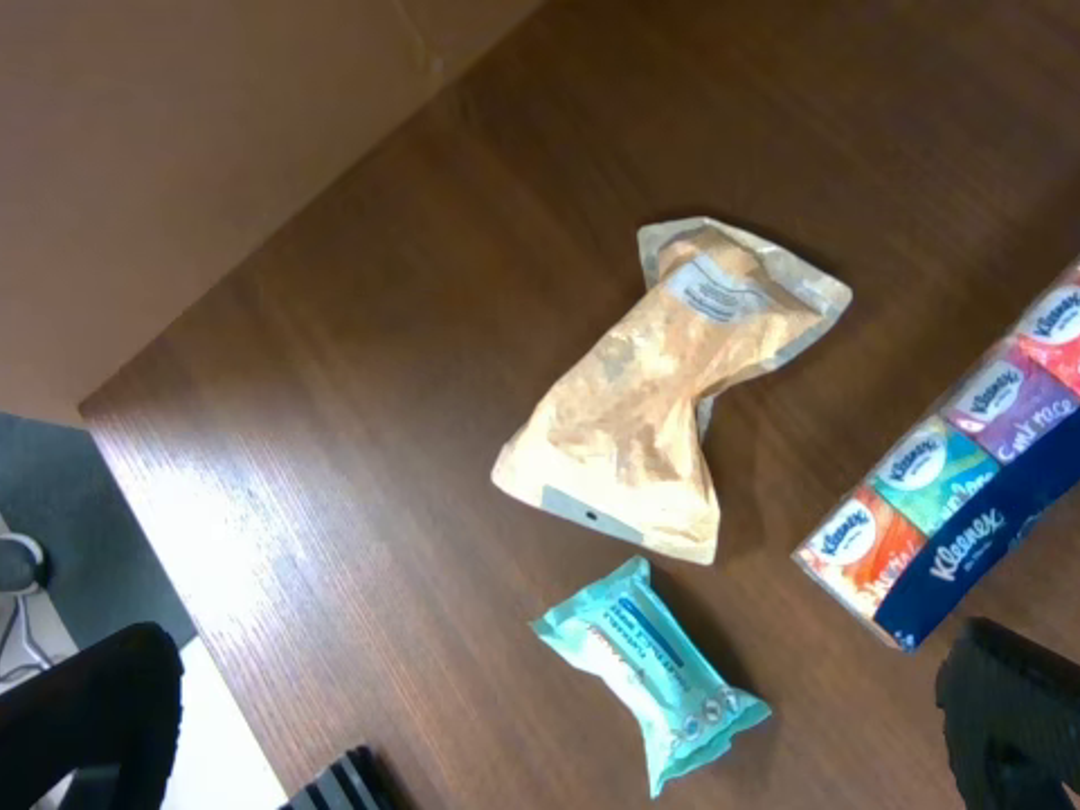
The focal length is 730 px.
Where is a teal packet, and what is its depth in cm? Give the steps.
Position in the image: (610, 628)
Edges: (592, 585), (714, 758)
Apparent size = sqrt((714 - 592)**2 + (758 - 585)**2) = 212 px
Real size ~ 11.3 cm
Distance = focal length * real size / apparent size = 730 * 11.3 / 212 = 38.9 cm
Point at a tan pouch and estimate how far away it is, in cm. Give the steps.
Position in the image: (599, 462)
Edges: (595, 526), (750, 234)
Apparent size = sqrt((750 - 595)**2 + (526 - 234)**2) = 331 px
Real size ~ 21.3 cm
Distance = focal length * real size / apparent size = 730 * 21.3 / 331 = 47.0 cm
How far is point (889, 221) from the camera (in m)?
0.47
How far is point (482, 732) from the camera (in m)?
0.45
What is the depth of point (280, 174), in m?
0.53
